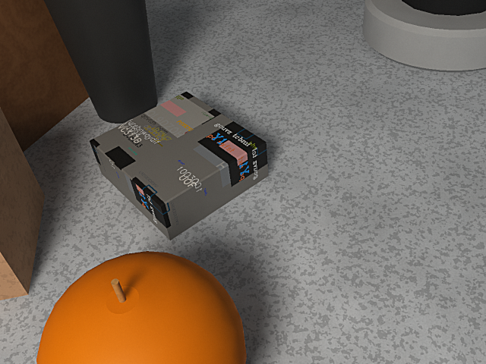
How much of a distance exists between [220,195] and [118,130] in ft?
0.265

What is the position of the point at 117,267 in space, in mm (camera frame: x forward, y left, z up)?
(181, 46, -31)

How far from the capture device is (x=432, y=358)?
8.57 inches

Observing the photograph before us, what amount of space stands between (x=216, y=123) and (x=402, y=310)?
155mm

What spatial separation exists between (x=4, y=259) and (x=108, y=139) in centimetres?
9.8

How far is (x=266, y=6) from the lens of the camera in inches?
19.67

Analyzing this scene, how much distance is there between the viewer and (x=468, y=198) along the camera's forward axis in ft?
0.936

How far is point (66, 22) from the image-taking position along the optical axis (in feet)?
1.019

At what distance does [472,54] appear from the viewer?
1.205ft

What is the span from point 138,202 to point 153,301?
0.432 ft

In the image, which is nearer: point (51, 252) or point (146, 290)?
point (146, 290)

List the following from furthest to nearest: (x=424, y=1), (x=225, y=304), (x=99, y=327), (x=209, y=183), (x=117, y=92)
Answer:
(x=424, y=1) → (x=117, y=92) → (x=209, y=183) → (x=225, y=304) → (x=99, y=327)

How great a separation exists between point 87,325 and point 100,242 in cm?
12.6

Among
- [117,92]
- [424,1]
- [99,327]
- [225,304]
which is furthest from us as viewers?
[424,1]

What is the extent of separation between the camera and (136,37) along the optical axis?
1.083ft

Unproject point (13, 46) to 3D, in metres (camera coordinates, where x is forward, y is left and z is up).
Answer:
(0.325, 0.151, 0.089)

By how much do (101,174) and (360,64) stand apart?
0.223 meters

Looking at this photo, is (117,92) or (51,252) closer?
(51,252)

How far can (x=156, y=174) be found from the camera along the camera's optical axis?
279 mm

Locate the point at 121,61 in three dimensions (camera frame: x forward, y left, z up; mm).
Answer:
(333, 82, 81)

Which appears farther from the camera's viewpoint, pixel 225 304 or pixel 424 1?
pixel 424 1

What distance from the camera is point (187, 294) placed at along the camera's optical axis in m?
0.173

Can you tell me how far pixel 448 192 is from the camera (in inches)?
11.43
